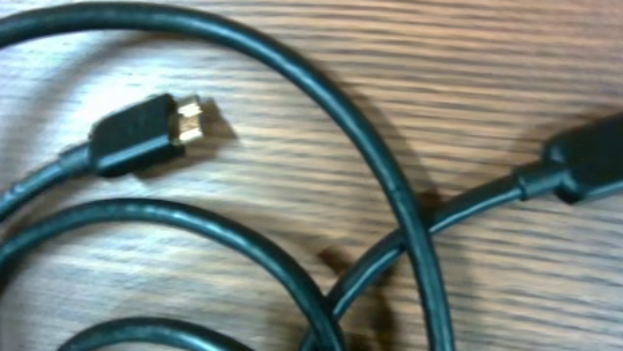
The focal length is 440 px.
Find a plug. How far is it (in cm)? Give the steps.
Location: (140, 138)
Endpoints: (89, 152), (199, 116)
Size in the image = √((199 - 89)² + (152 - 116)²) = 116 px
True size ≈ 2.6 cm
Depth = focal length × true size / size in the image = 440 × 2.6 / 116 = 9.9 cm
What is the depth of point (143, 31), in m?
0.10
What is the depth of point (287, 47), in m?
0.10
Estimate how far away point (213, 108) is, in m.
0.10
